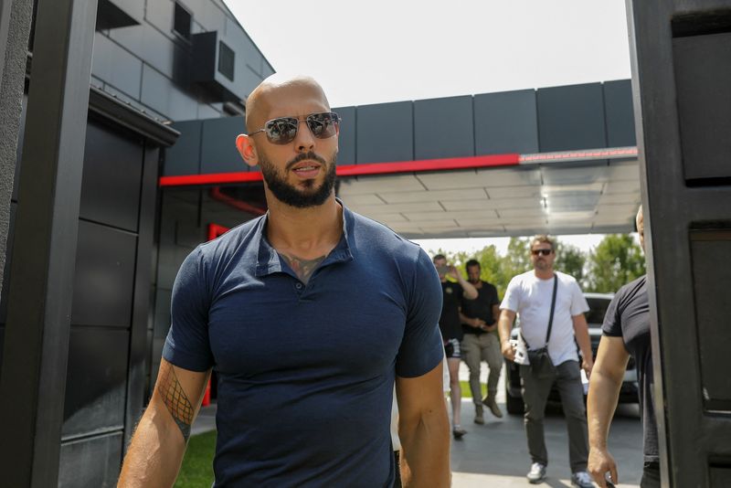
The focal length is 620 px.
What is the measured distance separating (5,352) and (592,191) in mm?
11463

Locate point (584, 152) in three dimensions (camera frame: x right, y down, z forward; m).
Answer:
(3.26, -1.37, 9.21)

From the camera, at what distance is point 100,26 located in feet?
30.3

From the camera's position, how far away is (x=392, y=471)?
1.88 meters

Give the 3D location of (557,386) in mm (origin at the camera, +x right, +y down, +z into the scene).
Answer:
(1809, 1336, 5812)

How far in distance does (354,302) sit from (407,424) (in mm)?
492

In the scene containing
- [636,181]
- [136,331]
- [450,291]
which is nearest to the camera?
[136,331]

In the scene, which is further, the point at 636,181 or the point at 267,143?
the point at 636,181

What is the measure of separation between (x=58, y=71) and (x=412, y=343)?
1.19 metres

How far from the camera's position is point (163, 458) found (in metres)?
1.78

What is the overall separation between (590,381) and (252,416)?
2.10 m

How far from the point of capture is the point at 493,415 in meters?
9.55

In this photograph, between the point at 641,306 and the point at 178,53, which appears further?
the point at 178,53

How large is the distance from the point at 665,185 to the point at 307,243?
1169 mm

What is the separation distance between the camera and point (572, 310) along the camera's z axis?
593 cm

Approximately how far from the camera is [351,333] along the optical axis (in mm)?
1694

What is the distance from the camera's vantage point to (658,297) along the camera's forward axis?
1005mm

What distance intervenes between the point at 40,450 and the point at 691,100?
4.75 ft

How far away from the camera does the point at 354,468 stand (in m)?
1.69

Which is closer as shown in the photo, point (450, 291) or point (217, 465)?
point (217, 465)

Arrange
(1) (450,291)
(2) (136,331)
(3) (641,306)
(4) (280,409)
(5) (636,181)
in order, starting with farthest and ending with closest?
(5) (636,181)
(1) (450,291)
(2) (136,331)
(3) (641,306)
(4) (280,409)

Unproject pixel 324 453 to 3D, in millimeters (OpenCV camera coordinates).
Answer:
(-110, 565, 1666)

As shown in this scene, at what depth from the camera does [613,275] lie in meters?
45.1
